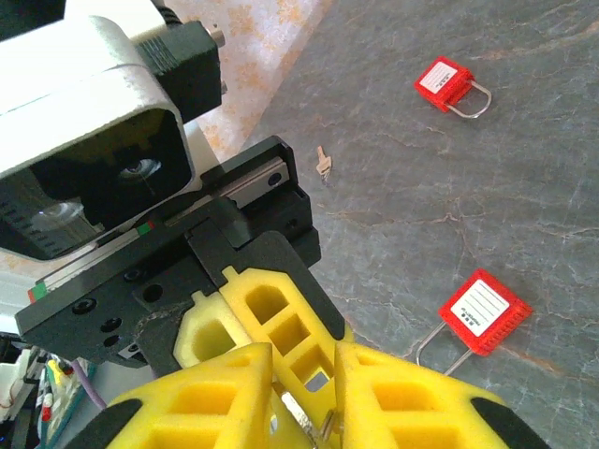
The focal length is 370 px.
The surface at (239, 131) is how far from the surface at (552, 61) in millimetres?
Approximately 553mm.
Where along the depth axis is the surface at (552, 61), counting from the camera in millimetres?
Approximately 293mm.
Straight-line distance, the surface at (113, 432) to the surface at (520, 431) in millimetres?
Approximately 62mm.
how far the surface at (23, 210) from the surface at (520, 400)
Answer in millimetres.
Approximately 269mm.
